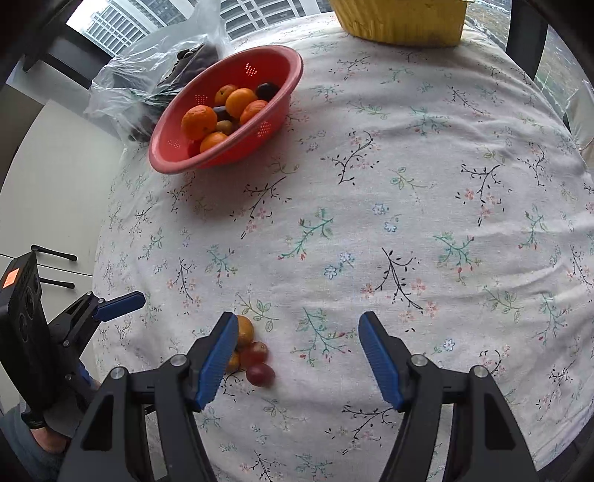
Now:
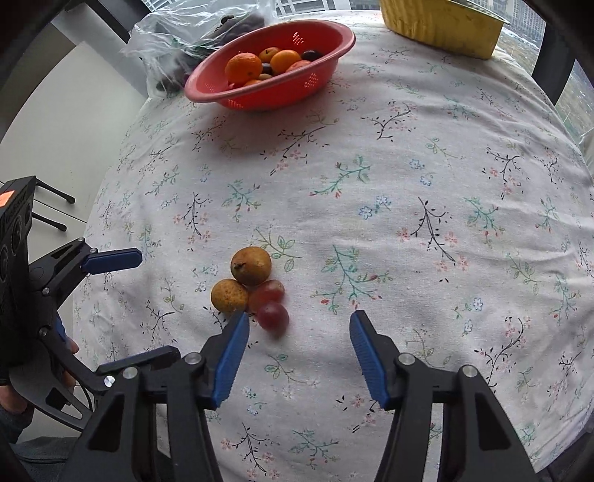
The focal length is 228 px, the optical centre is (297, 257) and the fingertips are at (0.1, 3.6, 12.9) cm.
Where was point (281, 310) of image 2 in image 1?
[264, 370]
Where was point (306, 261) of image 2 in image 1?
[283, 322]
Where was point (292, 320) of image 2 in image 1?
[278, 373]
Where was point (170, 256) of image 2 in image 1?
[171, 319]
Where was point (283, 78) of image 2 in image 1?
[235, 138]
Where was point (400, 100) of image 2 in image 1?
[361, 128]
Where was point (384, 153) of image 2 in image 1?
[345, 201]
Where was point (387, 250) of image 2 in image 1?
[352, 308]
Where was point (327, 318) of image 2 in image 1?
[307, 370]
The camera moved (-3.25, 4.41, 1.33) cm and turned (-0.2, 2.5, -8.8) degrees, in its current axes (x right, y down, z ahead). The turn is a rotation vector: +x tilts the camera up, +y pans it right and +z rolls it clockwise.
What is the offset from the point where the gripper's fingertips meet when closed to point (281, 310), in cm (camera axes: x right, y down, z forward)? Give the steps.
Match in image 1: (264, 370)
Lens distortion: too large to triangulate
Depth by eye ≈ 13.4 cm
Right of the camera = (x - centre x) × depth / focal length = (281 - 297) × 13.4 / 228 = -0.9 cm
Down from the camera = (y - centre y) × depth / focal length = (310 - 257) × 13.4 / 228 = 3.1 cm
From the fingertips = (right, down, depth) - fingertips = (-0.9, 3.1, 13.4) - (0.1, 3.6, 12.9) = (-1.0, -0.5, 0.5) cm
Between the fingers? maybe
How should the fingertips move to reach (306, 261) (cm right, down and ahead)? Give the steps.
Match in image 1: (283, 322)
Lens distortion: small
With the camera's turn undone = (283, 322) rotated by (0.2, -2.5, 8.8) degrees = (263, 318)
Shift in y = 318 - 261 = 57 px
Pixels from centre = 318 - 257 = 61 px
Depth = (focal length × move down - pixels from centre × move ahead) / shift = (228 × 4.41 - 61 × 1.33) / 57 = (1005.48 - 81.13) / 57 = 924.35 / 57 = 16.2 cm
Right of the camera = (x - centre x) × depth / focal length = (306 - 297) × 16.2 / 228 = 0.6 cm
Down from the camera = (y - centre y) × depth / focal length = (261 - 257) × 16.2 / 228 = 0.3 cm
From the fingertips = (right, down, depth) - fingertips = (0.6, 0.3, 16.2) - (0.1, 3.6, 12.9) = (0.5, -3.3, 3.3) cm
Between the fingers? no
